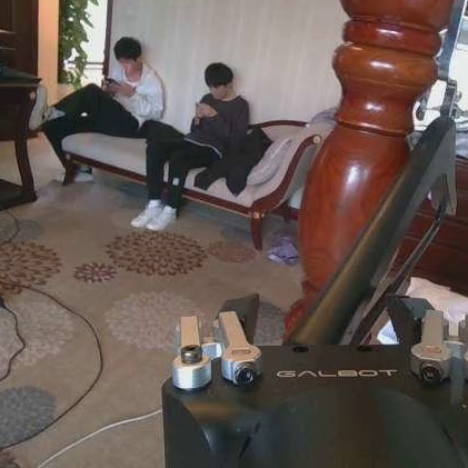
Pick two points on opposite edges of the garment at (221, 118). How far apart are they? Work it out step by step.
Physical size ≈ 39.1 cm
Opposite edges: (210, 147), (229, 101)
Size in pixels = √((229 - 210)² + (147 - 101)²) = 50 px
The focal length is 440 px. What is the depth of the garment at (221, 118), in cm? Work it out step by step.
Distance from the camera = focal length × physical size / size in pixels = 440 × 39.1 / 50 = 344.1 cm
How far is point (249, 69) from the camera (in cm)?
344.4
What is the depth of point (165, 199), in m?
3.02
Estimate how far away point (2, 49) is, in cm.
372.5
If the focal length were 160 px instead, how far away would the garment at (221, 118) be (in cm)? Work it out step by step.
Distance from the camera = focal length × physical size / size in pixels = 160 × 39.1 / 50 = 125.1 cm
